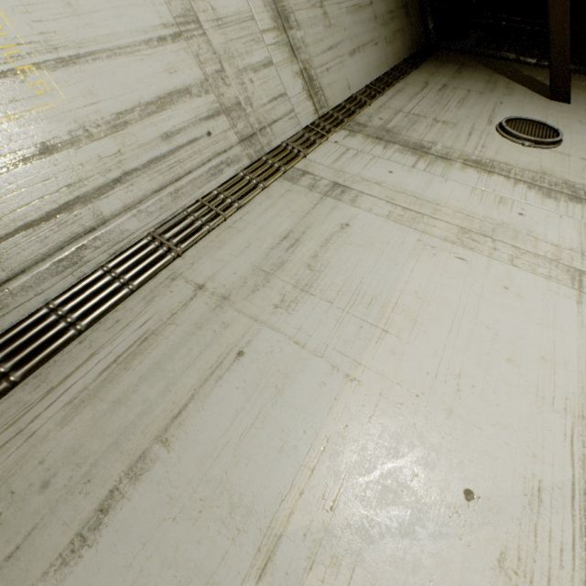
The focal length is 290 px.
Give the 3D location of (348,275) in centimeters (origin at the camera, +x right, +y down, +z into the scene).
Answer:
(44, -14, 230)

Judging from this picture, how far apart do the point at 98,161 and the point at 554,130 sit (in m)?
5.60

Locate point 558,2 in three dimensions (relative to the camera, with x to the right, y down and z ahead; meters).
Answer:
(3.98, -4.34, 4.38)

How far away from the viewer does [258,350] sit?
6.11 feet

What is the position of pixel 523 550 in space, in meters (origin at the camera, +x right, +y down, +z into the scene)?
(1.03, 1.15, 1.31)

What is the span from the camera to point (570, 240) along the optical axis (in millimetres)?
2697

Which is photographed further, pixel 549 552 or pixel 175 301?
pixel 175 301

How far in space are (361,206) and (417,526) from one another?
2.46 m

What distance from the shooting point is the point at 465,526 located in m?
1.35

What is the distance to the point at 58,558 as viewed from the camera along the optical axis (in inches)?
48.3

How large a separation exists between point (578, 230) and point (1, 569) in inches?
180

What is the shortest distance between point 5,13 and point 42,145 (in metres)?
0.77

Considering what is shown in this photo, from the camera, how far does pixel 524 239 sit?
2676 mm

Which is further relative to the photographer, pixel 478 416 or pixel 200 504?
pixel 478 416

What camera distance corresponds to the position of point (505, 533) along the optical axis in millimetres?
1342

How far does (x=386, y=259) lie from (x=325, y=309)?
762mm

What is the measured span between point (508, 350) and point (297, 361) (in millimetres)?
1411

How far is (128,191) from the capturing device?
2.32m

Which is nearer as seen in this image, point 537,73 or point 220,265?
point 220,265

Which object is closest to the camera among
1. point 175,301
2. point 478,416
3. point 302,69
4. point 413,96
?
point 478,416

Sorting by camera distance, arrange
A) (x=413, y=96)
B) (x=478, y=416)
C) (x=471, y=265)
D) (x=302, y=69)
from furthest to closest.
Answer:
(x=413, y=96)
(x=302, y=69)
(x=471, y=265)
(x=478, y=416)

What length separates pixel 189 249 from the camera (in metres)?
2.40

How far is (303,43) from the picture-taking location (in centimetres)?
384
